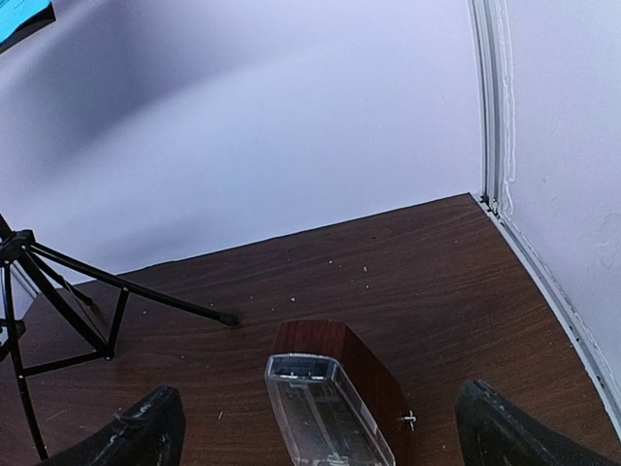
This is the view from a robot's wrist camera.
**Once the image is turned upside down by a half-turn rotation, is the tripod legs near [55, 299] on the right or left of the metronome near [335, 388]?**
right

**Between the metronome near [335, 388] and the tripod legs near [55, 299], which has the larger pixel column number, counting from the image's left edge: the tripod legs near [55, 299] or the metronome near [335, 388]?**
the metronome

